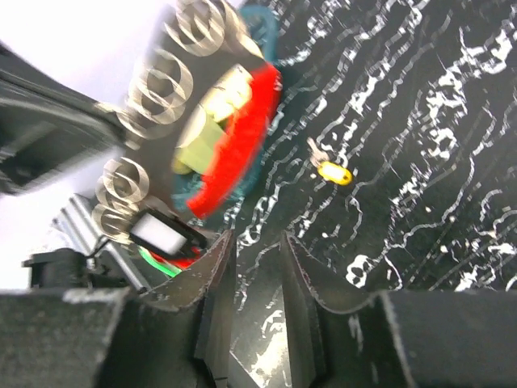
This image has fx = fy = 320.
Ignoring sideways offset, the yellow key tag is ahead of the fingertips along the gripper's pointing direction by 226 millimetres.
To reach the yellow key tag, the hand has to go right.
